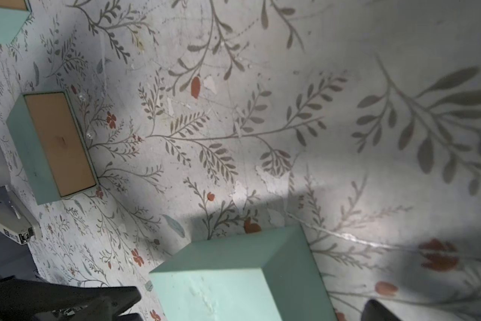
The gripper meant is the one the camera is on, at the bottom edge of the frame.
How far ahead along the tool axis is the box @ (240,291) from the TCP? 0.4 in
